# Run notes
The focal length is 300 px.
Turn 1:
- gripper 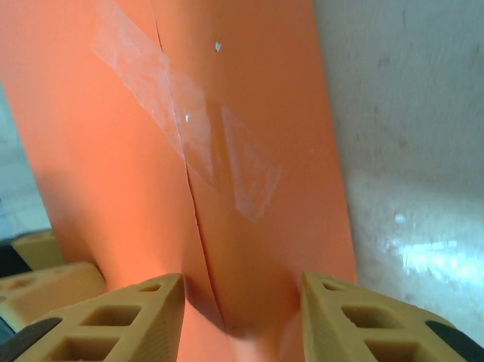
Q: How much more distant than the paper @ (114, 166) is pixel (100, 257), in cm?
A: 3.5 centimeters.
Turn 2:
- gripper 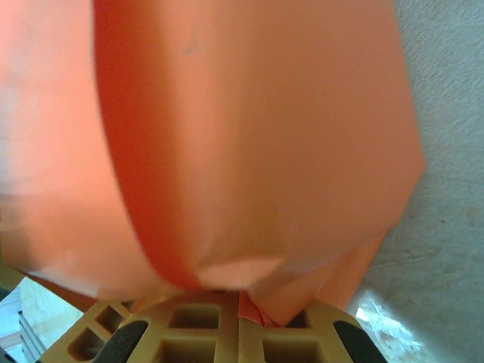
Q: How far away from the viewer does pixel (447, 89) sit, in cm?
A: 7.5 centimeters.
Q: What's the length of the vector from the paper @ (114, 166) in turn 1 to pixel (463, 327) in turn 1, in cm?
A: 14.7 centimeters.
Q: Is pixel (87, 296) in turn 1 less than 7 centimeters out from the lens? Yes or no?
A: No.
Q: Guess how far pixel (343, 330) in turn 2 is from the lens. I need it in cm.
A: 6.1 centimeters.
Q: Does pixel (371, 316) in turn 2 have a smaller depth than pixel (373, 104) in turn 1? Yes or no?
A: Yes.
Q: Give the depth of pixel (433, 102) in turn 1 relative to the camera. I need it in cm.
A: 10.3 centimeters.
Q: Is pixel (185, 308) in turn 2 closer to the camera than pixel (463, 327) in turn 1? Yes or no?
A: Yes.
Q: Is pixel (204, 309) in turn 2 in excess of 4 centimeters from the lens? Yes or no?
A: Yes.
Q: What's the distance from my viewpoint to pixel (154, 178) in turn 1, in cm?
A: 9.3 centimeters.
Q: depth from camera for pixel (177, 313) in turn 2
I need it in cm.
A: 7.0 centimeters.
